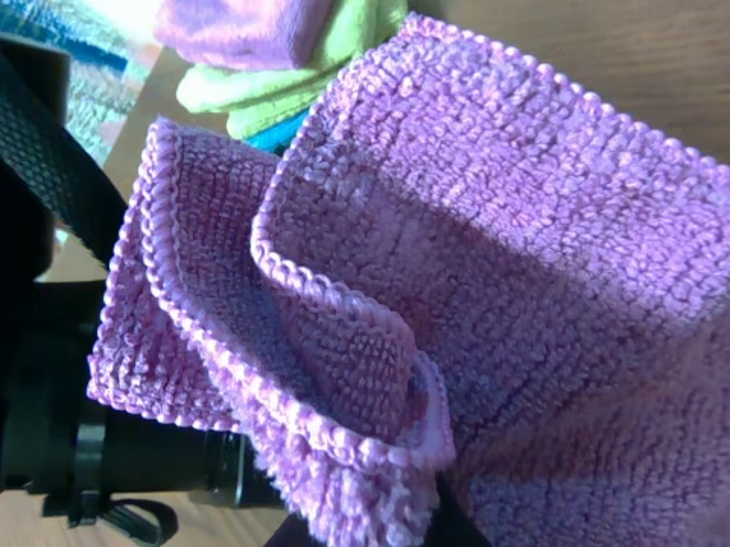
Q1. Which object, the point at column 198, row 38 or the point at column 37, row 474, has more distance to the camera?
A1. point at column 198, row 38

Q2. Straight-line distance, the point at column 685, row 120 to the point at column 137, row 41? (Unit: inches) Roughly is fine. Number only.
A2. 39

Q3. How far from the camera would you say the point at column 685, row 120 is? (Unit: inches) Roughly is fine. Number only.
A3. 8

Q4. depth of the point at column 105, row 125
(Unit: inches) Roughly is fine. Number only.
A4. 35

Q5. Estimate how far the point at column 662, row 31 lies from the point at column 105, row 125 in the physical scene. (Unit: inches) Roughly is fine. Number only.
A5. 36

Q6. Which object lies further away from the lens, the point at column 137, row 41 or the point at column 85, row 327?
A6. point at column 137, row 41

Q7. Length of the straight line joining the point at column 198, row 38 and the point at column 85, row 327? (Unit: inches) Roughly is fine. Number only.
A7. 10

